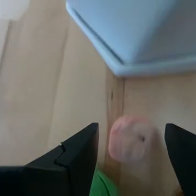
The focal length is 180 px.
In this image, is the green leaf at 104,184 less than 7 centimeters from the tips of the fingers?
yes
